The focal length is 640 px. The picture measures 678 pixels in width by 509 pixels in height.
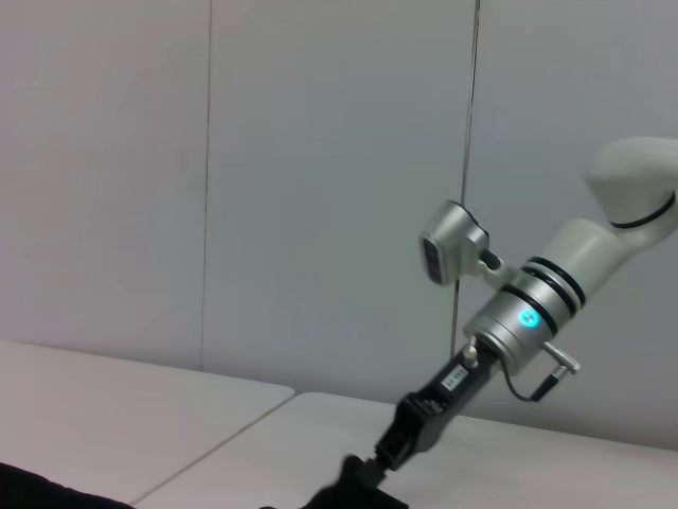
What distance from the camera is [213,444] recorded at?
26.78 inches

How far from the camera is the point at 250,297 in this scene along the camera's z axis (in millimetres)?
921

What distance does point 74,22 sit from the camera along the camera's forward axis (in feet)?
3.198

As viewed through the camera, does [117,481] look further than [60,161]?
No

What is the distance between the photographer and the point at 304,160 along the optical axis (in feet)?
2.869

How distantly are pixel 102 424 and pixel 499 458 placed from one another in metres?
0.433

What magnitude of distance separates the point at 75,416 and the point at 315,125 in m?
0.465

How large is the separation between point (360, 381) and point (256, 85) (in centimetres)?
42.9

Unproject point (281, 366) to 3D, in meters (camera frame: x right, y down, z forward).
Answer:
(-0.072, 0.154, 0.915)

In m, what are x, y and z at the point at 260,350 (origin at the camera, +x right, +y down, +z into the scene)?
(-0.103, 0.132, 0.924)

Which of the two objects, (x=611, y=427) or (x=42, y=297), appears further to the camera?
(x=42, y=297)

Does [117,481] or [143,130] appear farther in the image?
[143,130]

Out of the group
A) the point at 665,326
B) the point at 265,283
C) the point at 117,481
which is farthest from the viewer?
the point at 265,283

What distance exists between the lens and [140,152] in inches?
37.69

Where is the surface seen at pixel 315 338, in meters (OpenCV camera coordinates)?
(-0.024, 0.112, 0.894)

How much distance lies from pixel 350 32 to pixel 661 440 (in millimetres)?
623

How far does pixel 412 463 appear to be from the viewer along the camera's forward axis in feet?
2.159

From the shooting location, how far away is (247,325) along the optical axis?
36.49 inches

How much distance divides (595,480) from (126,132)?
0.765 meters

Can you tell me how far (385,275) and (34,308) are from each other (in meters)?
0.585

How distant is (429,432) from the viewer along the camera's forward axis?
1.654ft

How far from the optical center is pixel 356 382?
0.880m

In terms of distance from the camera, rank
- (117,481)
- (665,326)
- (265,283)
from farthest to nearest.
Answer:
(265,283)
(665,326)
(117,481)
